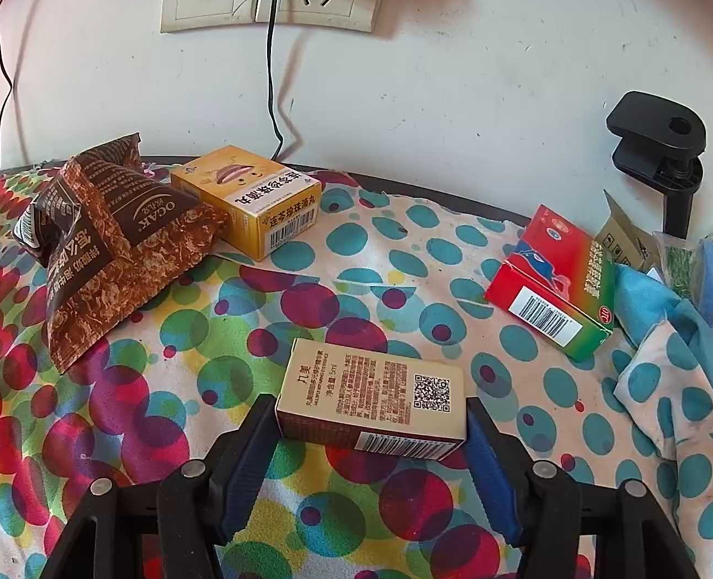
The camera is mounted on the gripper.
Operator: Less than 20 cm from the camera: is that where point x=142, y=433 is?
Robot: yep
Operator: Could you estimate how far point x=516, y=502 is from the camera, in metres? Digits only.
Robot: 0.061
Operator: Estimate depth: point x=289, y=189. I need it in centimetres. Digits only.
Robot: 19.2
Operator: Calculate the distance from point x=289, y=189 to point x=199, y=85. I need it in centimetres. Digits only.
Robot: 17.1
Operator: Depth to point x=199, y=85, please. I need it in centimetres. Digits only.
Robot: 23.8
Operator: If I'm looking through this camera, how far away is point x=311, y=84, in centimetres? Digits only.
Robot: 23.9
